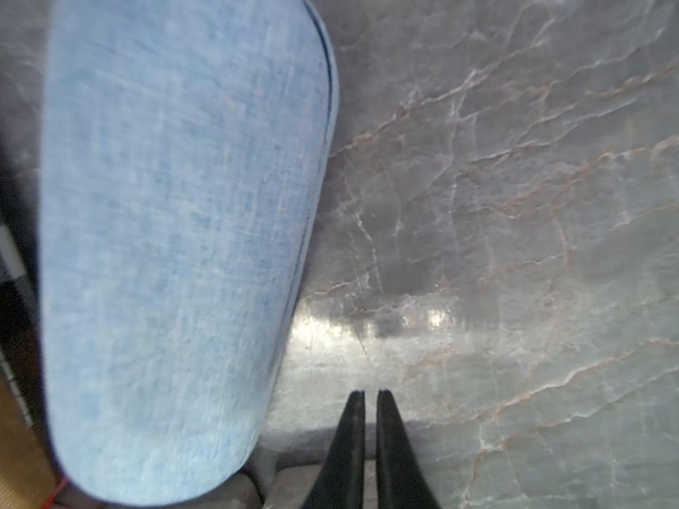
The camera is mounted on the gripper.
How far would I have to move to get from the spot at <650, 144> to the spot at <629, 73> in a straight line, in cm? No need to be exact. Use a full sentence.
As the crow flies, the spot at <650, 144> to the spot at <629, 73> is 2 centimetres.
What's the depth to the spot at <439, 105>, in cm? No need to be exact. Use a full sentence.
The spot at <439, 105> is at a depth of 9 centimetres.
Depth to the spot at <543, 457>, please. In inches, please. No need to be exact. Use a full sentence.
The z-distance from the camera to the spot at <543, 457> is 5 inches.
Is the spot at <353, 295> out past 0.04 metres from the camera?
Yes.
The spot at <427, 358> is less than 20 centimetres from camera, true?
Yes.
